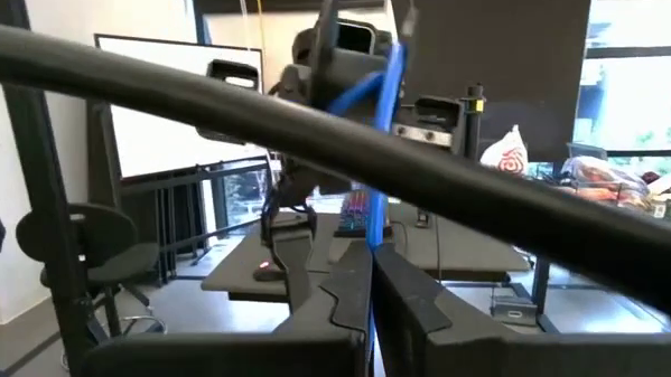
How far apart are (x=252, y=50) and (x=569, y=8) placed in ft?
8.167

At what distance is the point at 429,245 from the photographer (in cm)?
90.3

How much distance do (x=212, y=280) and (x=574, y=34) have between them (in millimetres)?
3234

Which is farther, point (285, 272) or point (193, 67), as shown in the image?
point (193, 67)

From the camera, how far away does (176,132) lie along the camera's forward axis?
103.26 inches

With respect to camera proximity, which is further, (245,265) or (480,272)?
(245,265)

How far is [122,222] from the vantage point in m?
1.482

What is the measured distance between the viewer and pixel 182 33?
9.730 ft

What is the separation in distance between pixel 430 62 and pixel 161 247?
8.296 feet

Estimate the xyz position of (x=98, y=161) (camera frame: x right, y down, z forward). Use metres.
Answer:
(-1.559, -0.176, 2.356)

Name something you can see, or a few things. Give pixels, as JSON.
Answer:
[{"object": "cord", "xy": [374, 244]}]

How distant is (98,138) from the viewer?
2.328 metres

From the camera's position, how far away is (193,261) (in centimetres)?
302.0

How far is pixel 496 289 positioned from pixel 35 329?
9.817 feet

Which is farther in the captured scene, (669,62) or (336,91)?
(669,62)

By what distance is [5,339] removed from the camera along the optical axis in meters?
2.090

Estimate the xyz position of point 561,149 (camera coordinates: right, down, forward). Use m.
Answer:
(1.884, -0.326, 2.986)

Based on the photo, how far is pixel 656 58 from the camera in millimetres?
2921
